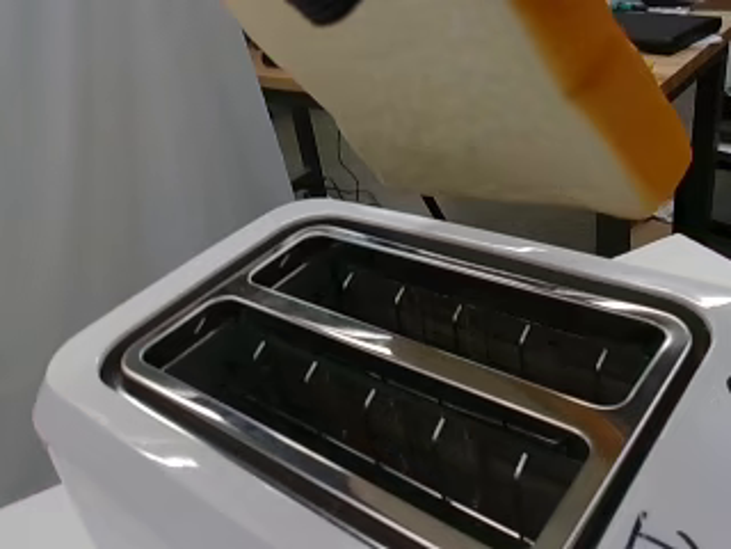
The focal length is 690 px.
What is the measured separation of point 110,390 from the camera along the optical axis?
20.8cm

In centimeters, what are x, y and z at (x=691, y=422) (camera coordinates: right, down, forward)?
(7.3, 3.3, 15.8)

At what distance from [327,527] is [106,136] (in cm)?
94.7

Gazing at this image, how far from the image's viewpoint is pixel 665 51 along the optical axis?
42.63 inches

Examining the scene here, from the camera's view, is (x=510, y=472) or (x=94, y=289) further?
(x=94, y=289)

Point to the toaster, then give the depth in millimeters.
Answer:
(172, 456), 179 millimeters

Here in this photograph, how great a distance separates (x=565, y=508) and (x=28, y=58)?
3.163 feet

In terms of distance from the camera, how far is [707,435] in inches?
6.05

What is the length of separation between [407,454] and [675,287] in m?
0.091

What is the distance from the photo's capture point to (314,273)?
10.39 inches

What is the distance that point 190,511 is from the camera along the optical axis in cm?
16.7

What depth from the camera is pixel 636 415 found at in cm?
16.3

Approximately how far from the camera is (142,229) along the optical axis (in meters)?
1.053

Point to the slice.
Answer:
(458,92)

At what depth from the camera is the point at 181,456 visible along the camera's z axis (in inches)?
7.01

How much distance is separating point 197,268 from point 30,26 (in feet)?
2.669

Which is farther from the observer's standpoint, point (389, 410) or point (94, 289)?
point (94, 289)

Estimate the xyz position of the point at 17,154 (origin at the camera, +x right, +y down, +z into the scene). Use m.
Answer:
(-0.462, -0.158, 0.919)

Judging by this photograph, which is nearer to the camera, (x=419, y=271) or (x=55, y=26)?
(x=419, y=271)
